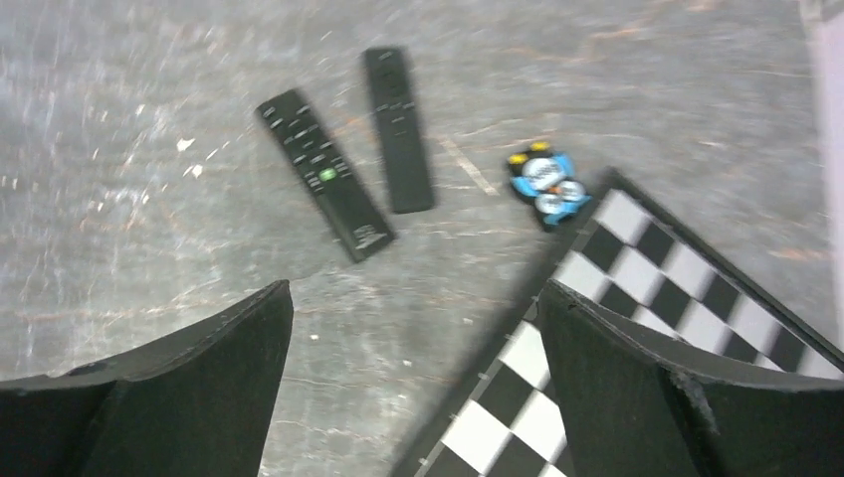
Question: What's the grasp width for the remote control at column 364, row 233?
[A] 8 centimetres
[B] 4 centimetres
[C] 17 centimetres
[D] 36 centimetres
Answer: [B]

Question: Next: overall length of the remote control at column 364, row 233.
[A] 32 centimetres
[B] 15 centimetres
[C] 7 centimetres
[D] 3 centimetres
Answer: [B]

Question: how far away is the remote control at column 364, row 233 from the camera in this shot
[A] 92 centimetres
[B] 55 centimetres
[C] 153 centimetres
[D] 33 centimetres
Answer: [D]

